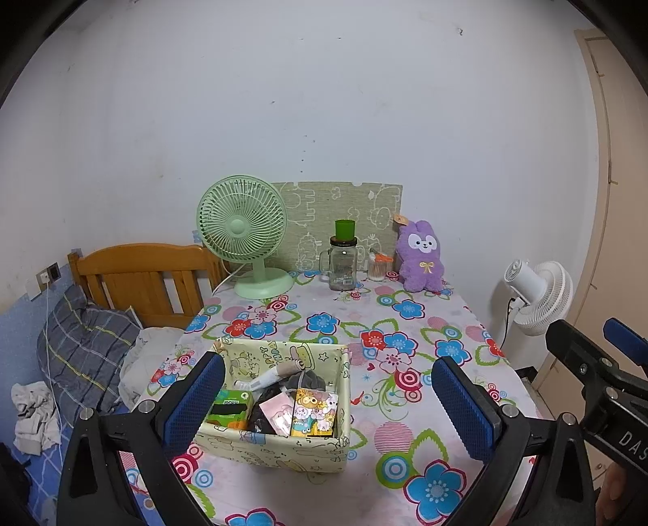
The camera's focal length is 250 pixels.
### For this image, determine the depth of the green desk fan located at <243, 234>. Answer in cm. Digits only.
52.5

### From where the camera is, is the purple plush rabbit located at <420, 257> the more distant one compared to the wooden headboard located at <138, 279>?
No.

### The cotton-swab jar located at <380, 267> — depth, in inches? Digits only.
28.3

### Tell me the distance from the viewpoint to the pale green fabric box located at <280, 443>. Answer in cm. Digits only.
20.6

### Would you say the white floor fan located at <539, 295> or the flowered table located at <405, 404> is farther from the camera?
white floor fan

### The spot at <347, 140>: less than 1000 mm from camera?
Yes.

